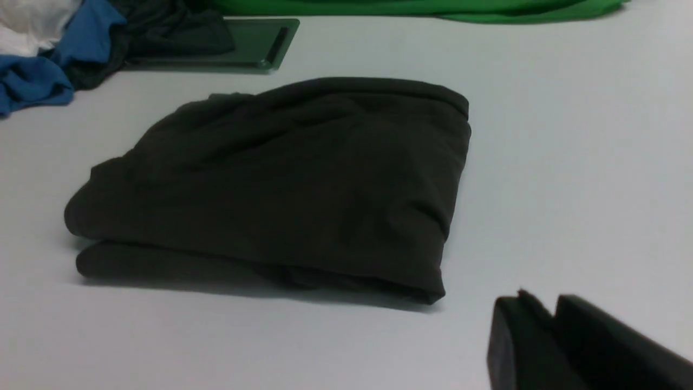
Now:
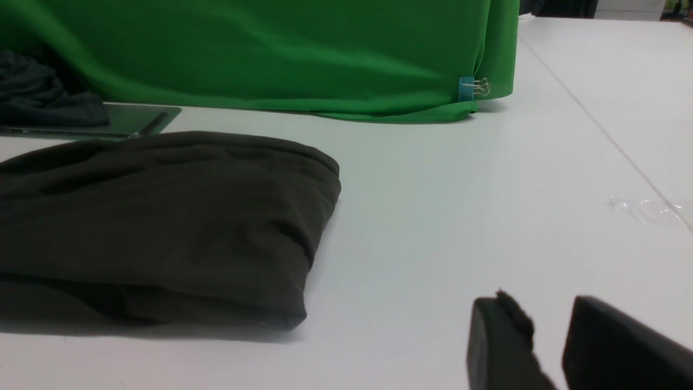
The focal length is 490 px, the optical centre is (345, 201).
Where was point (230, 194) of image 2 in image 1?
[367, 166]
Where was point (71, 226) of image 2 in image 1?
[238, 205]
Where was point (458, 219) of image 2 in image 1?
[596, 167]
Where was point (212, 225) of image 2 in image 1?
[355, 203]
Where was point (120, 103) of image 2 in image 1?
[240, 17]
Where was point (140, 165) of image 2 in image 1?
[281, 128]
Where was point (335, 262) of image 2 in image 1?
[467, 225]
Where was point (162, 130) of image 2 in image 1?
[286, 55]
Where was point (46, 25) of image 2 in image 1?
out of view
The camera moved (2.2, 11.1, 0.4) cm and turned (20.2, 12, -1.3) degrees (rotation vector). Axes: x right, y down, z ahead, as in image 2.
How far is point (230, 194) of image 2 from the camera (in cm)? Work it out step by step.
In image 1: (367, 166)
Lens distortion: small
Without the rotation = (367, 166) rotated by (-20.2, -12, 1.3) degrees = (260, 343)
Parallax in y = 343 − 194 = 149 px
Pixels from centre = 343 − 201 = 142 px
Depth = (focal length × move down − pixels from centre × move ahead) ÷ parallax = (490 × 11.1 − 142 × 0.4) ÷ 149 = (5439 − 56.8) ÷ 149 = 5382.2 ÷ 149 = 36.1 cm
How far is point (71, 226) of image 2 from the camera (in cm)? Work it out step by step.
In image 1: (238, 205)
Lens distortion: small
Without the rotation = (238, 205) rotated by (-20.2, -12, 1.3) degrees = (108, 390)
Parallax in y = 390 − 226 = 164 px
Pixels from centre = 390 − 201 = 189 px
Depth = (focal length × move down − pixels from centre × move ahead) ÷ parallax = (490 × 11.1 − 189 × 0.4) ÷ 164 = (5439 − 75.6) ÷ 164 = 5363.4 ÷ 164 = 32.7 cm
